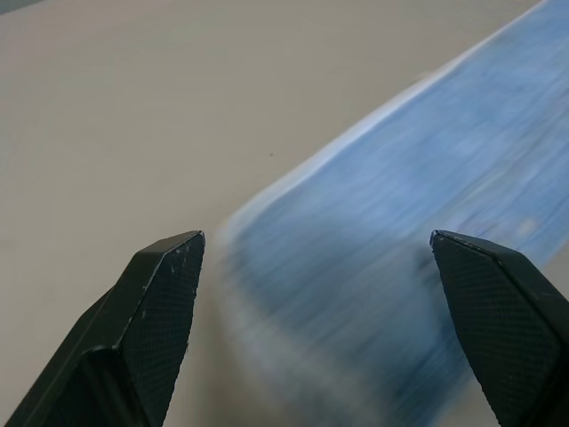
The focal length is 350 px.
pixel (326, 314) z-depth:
0.099 meters
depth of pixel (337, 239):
0.112 meters
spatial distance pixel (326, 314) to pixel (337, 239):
0.024 meters
